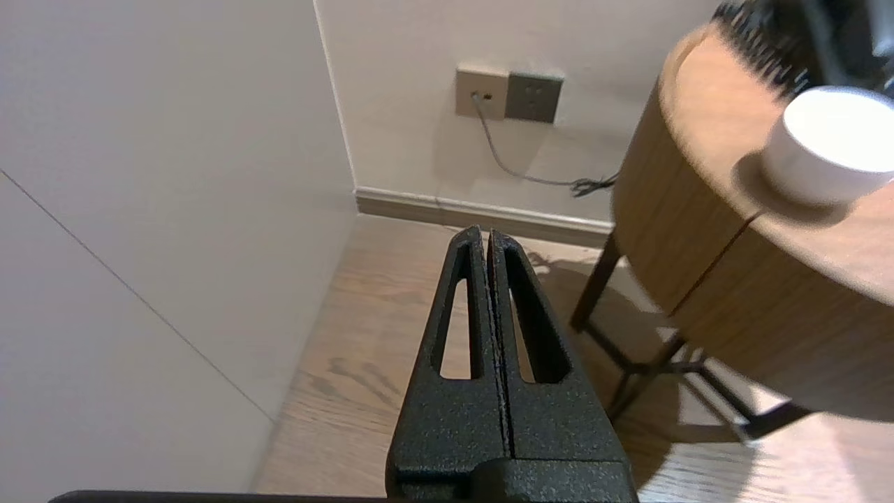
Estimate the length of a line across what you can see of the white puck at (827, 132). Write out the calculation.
Physical span ≈ 8.5 cm
Opposite edges: (827, 86), (827, 205)
Span in pixels = 205 − 86 = 119 px
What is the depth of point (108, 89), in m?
0.38
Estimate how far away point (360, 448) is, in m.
0.76
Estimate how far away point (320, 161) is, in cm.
80.9
